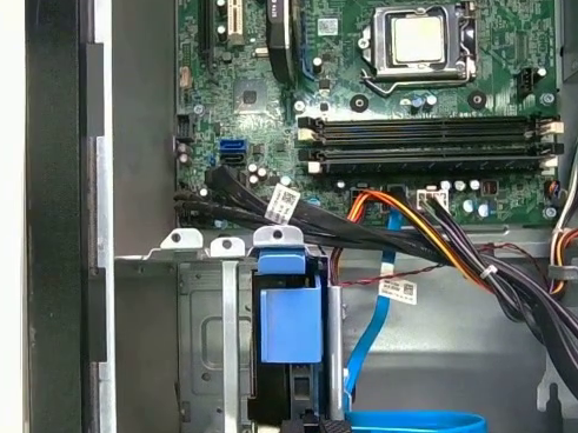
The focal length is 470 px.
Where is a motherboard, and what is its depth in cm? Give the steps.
Location: (329, 86)
Opposite edges: (177, 100), (558, 100)
Apparent span = 558 − 177 = 381 px
Real span ≈ 24.7 cm
Distance = focal length × real span ÷ apparent span = 470 × 24.7 ÷ 381 = 30.5 cm
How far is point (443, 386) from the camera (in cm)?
31.9
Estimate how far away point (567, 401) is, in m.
0.25
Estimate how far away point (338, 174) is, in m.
0.30
